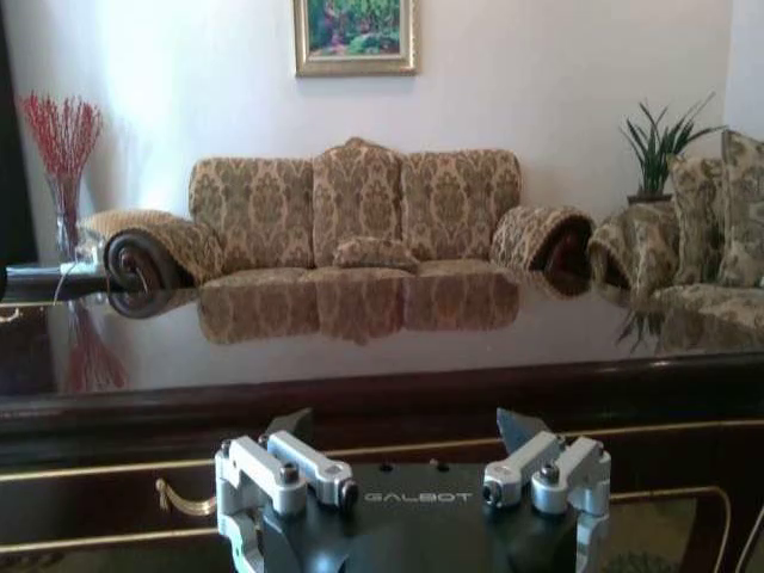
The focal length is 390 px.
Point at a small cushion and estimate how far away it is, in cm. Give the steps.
Location: (362, 251)
Endpoints: (336, 251), (412, 255)
Apparent size = √((412 − 336)² + (255 − 251)²) = 76 px
Actual size ≈ 39.0 cm
Depth = focal length × actual size ÷ apparent size = 390 × 39.0 ÷ 76 = 200.1 cm
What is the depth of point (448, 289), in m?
1.227
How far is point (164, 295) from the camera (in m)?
1.329
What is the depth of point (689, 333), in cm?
75.8
